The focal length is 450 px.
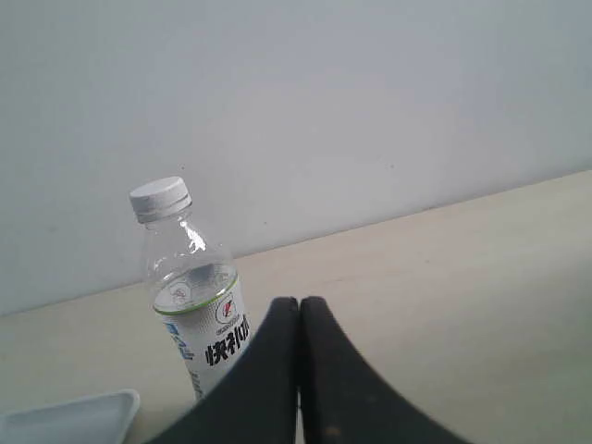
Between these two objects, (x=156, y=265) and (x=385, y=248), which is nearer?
(x=156, y=265)

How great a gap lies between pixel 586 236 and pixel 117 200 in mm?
628

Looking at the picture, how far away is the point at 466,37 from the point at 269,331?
0.621 metres

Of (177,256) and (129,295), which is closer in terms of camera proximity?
(177,256)

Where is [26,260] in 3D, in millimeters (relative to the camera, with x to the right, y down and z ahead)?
(-433, 89, 743)

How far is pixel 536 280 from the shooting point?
0.470 metres

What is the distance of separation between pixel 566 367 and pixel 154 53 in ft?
1.874

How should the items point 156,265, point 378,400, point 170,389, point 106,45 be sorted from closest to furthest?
point 378,400, point 156,265, point 170,389, point 106,45

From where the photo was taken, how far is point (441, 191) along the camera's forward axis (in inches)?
28.05

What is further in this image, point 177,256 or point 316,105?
point 316,105

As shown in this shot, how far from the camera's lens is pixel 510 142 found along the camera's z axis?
680 millimetres

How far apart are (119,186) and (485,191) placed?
1.841ft

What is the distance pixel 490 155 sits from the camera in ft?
2.258

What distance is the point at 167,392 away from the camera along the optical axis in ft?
1.534

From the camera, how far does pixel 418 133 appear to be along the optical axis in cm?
66.8

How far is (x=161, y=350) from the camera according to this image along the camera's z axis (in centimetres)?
54.0

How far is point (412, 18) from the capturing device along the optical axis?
1.959 feet

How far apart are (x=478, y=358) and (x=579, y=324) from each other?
3.72 inches

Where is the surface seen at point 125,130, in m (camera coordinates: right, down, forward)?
(-0.241, -0.106, 0.652)

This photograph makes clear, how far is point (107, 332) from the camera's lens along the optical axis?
61.4cm

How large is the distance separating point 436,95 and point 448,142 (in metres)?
0.075

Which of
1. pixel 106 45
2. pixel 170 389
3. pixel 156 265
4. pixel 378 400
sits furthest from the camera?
pixel 106 45

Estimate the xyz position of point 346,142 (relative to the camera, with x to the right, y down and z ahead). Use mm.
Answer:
(76, -92, 671)
